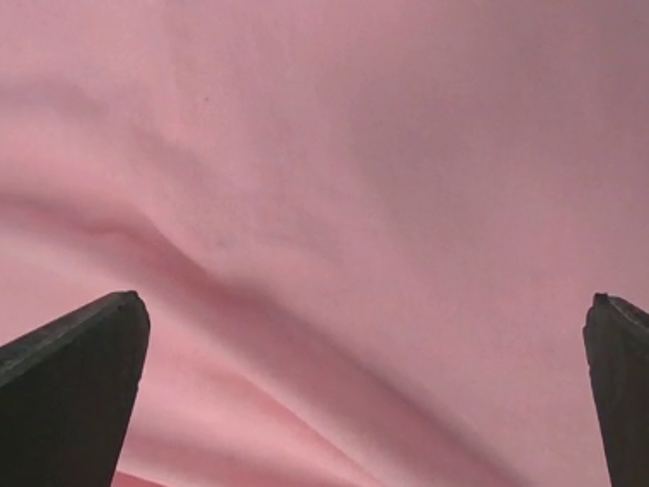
Let me know the depth of the surface at (x=139, y=462). No need to be exact.
around 271 millimetres
Please identify which of the surface at (x=467, y=330) and the surface at (x=255, y=337) is nearest the camera.
the surface at (x=467, y=330)
Is the surface at (x=552, y=257) farther from the camera than the surface at (x=108, y=158), or is it the other way around?
the surface at (x=108, y=158)
please estimate depth for the surface at (x=132, y=140)
No need to be exact.
around 236 millimetres
How far does the camera sit from the surface at (x=620, y=243)? No need to be exact.
around 179 millimetres
distance the surface at (x=132, y=140) and the surface at (x=552, y=257)
No need to be exact.
around 134 millimetres
Any idea how far the surface at (x=139, y=462) is from the surface at (x=108, y=158)? No need to be exact.
around 110 millimetres
